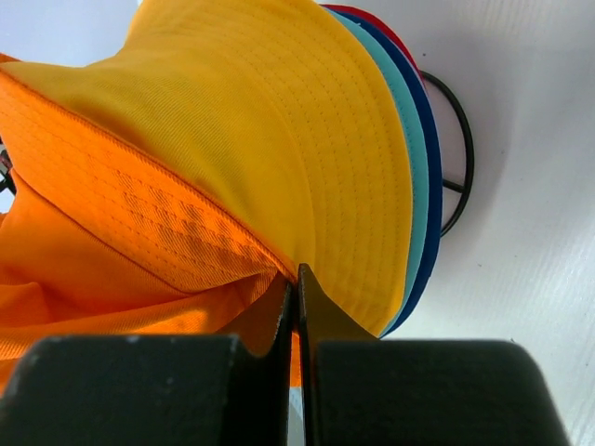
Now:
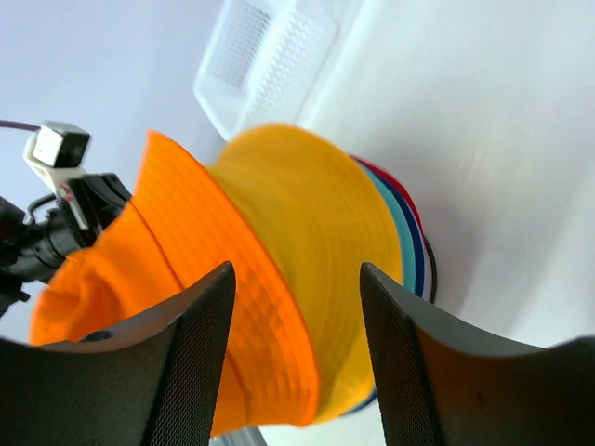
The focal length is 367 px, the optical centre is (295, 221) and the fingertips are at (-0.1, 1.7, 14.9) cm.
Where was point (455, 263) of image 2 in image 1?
[488, 118]
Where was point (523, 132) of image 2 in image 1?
out of view
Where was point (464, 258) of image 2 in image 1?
[498, 108]
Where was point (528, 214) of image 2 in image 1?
out of view
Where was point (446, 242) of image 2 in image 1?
[471, 83]
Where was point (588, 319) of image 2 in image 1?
out of view
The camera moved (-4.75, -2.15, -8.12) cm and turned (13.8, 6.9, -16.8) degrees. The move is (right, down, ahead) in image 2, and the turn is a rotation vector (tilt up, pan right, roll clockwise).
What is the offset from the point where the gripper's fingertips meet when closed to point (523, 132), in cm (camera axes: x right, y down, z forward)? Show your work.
Same point in image 1: out of view, so can't triangulate
Estimated depth ≈ 30.5 cm
Right of the camera ≈ 19.4 cm
Down from the camera ≈ -7.5 cm
Offset = (right, down, depth) − fingertips = (19.4, -7.5, 30.5) − (-0.1, 1.7, 14.9) = (19.5, -9.2, 15.6) cm
Between the fingers? no
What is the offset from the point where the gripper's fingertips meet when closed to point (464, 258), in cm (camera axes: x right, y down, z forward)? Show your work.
Same point in image 1: (498, 108)
Lens distortion: too large to triangulate
Estimated depth ≈ 32.3 cm
Right of the camera ≈ 15.1 cm
Down from the camera ≈ 3.4 cm
Offset = (right, down, depth) − fingertips = (15.1, 3.4, 32.3) − (-0.1, 1.7, 14.9) = (15.2, 1.7, 17.4) cm
Between the fingers? no
